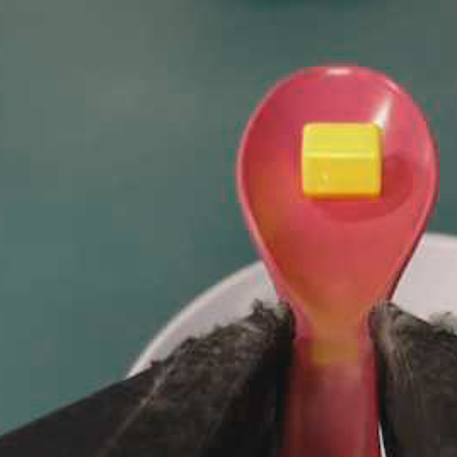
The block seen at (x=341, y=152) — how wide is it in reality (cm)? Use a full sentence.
The physical width of the block seen at (x=341, y=152) comes out to 1.4 cm.
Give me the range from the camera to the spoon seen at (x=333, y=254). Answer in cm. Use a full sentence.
The spoon seen at (x=333, y=254) sits 18.1 cm from the camera.
